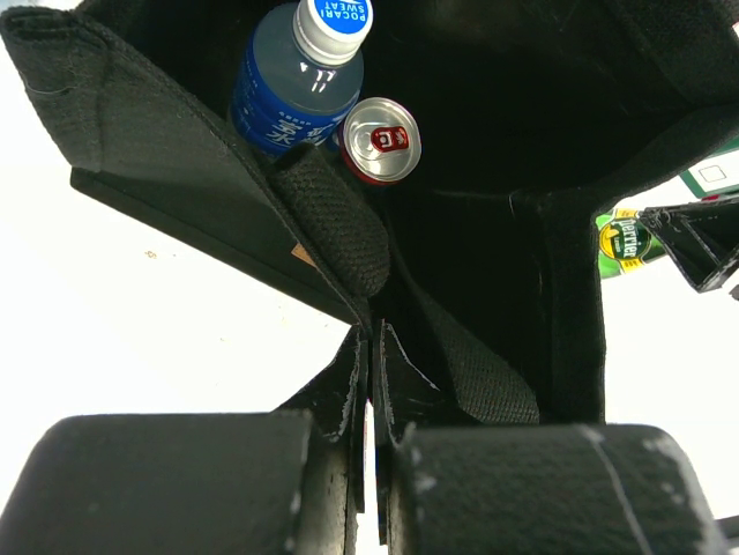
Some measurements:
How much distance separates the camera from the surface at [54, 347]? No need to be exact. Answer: 32 cm.
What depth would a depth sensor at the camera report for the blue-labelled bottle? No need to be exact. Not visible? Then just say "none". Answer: 22 cm.
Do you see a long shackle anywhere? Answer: No.
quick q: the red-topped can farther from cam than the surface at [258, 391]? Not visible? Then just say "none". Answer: No.
